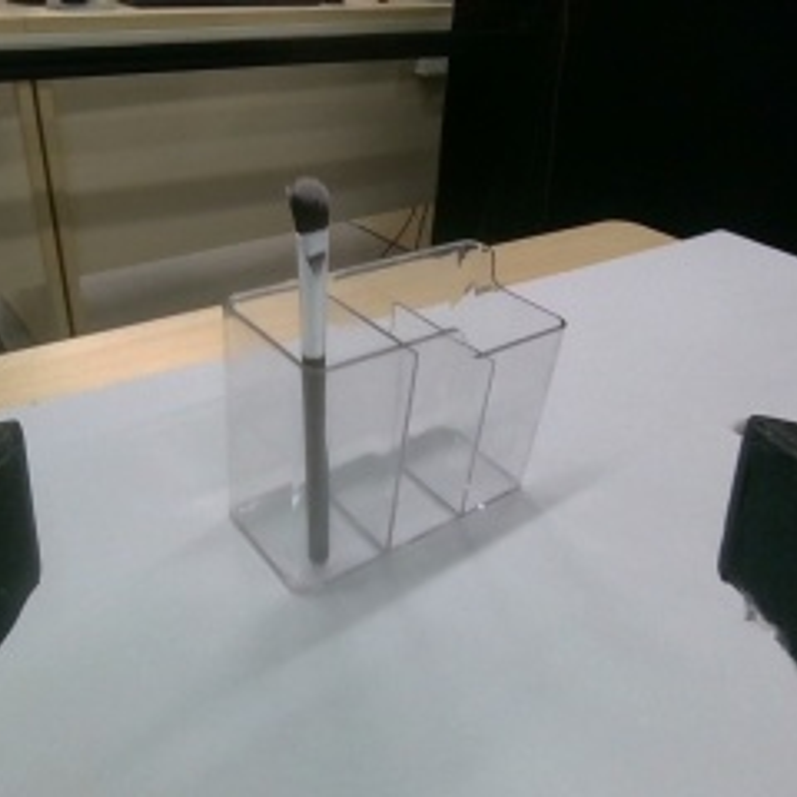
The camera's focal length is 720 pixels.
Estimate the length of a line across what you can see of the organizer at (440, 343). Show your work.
True size ≈ 13.3 cm
Opposite edges: (230, 451), (550, 377)
Size in the image = sqrt((550 - 230)^2 + (451 - 377)^2) = 328 px
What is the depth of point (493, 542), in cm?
30.3
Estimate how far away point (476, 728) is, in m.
0.23
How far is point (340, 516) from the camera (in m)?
0.26
